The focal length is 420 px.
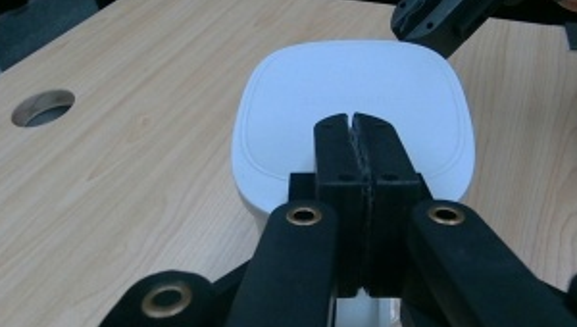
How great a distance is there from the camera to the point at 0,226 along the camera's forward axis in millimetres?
274

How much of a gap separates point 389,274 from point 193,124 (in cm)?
25.9

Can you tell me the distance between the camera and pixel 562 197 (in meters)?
0.234

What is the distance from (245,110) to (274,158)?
0.086 feet

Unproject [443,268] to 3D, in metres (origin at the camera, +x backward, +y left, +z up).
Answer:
(-0.061, -0.023, -0.016)

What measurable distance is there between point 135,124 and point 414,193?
0.289 metres

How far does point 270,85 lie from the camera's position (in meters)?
0.141

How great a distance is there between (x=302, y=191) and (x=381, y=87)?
6.0cm

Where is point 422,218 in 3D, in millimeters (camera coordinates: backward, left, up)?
(-73, -24, -10)

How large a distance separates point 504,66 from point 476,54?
27 mm

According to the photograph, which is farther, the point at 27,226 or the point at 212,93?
the point at 212,93

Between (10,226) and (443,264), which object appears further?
(10,226)

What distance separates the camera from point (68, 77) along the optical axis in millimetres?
389

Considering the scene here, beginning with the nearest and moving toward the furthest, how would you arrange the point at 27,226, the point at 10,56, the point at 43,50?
the point at 27,226 < the point at 43,50 < the point at 10,56

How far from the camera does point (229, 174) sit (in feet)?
0.927

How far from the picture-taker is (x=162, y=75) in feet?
1.226

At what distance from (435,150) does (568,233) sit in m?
0.164

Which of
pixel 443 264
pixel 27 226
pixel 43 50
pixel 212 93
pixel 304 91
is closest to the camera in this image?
pixel 443 264

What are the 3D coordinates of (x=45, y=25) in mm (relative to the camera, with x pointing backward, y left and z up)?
(-1890, 1056, 601)

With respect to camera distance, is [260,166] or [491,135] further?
[491,135]

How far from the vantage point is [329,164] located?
89mm

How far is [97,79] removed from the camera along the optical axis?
0.380 meters

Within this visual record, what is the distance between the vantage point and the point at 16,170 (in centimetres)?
30.9
